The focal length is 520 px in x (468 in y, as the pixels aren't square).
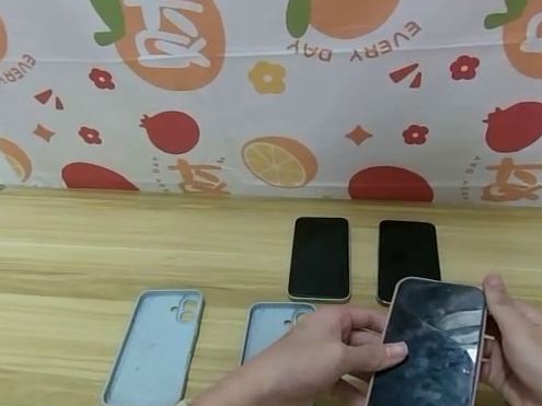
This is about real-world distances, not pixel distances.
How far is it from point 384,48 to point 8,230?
538 mm

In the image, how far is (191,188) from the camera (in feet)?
2.414

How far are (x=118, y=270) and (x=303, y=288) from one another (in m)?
0.340

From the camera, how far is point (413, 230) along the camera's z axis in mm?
744

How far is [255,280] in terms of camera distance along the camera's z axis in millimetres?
596

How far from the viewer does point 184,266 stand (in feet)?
2.035

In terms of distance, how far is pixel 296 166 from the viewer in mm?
680

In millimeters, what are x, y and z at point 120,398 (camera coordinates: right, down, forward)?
(-139, 200, 484)

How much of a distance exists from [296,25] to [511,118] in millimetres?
282

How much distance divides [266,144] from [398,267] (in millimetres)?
277

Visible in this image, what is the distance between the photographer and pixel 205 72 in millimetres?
583

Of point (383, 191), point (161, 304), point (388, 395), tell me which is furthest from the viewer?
point (383, 191)

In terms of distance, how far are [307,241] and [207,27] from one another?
1.446 feet

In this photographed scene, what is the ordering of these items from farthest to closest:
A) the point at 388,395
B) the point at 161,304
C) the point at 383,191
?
the point at 383,191, the point at 161,304, the point at 388,395

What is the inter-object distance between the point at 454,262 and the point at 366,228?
4.62 inches

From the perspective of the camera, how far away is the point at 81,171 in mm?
738

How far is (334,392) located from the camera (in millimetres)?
419

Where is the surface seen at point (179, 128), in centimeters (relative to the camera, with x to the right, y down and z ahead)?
(-11.6, -10.4, 65.1)

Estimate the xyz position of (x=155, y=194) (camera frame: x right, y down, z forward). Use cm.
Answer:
(-16.6, -1.4, 74.7)

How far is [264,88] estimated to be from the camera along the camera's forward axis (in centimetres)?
59.1

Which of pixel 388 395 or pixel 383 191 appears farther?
pixel 383 191
